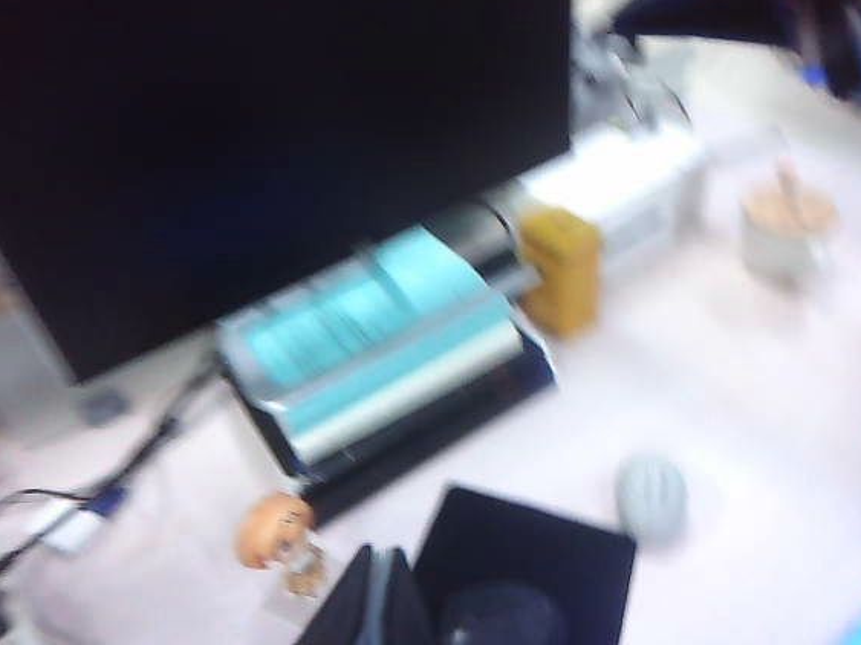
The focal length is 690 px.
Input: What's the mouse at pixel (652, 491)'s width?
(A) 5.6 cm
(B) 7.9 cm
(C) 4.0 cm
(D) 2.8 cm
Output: A
